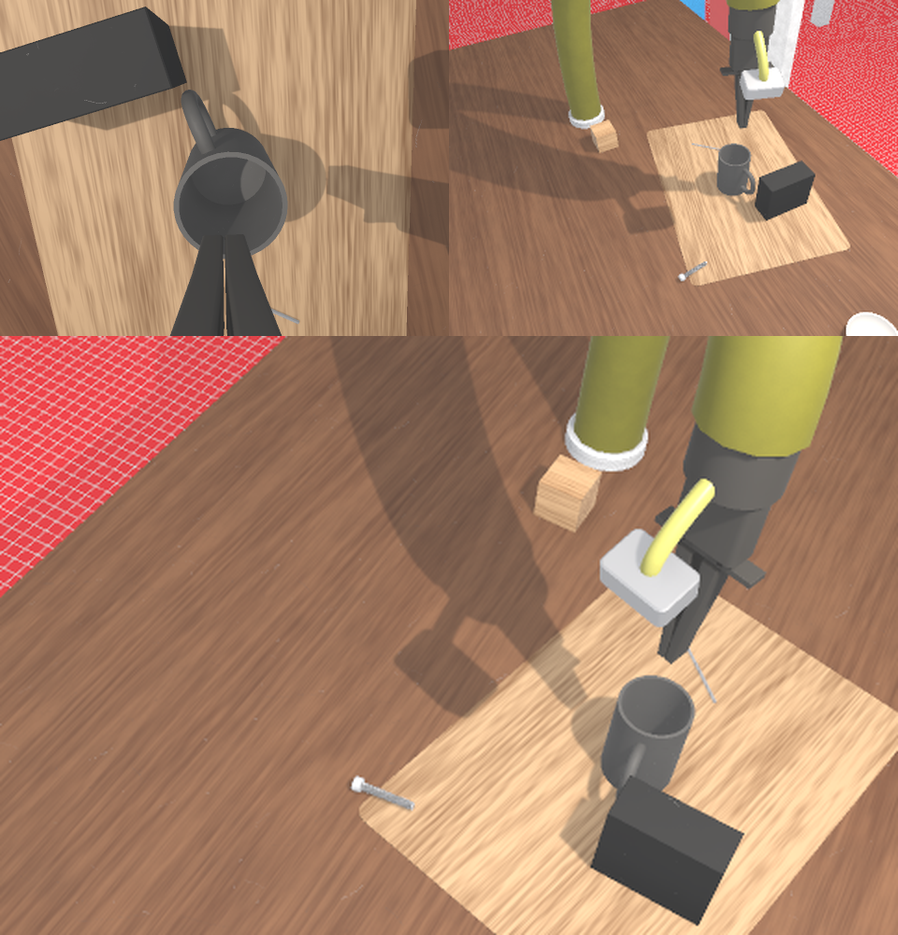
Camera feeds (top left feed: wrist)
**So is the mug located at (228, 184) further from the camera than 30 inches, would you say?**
No

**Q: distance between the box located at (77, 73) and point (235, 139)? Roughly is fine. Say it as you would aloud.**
Four inches

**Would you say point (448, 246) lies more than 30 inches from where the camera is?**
No

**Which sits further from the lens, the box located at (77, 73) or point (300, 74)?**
Point (300, 74)

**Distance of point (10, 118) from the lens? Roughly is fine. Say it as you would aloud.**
Eight inches

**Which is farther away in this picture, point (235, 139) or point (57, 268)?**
Point (57, 268)

